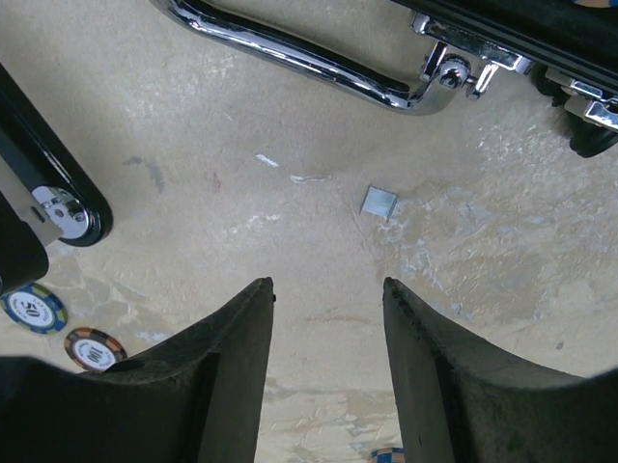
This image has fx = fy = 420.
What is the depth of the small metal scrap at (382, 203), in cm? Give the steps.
Real size ≈ 1.3 cm
Edge pixels: (365, 197), (394, 208)
Apparent size = √((394 − 365)² + (208 − 197)²) = 31 px
Depth = focal length × real size ÷ apparent size = 420 × 1.3 ÷ 31 = 17.6 cm
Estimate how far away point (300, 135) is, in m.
0.167
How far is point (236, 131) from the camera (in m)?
0.170
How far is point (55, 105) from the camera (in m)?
0.175
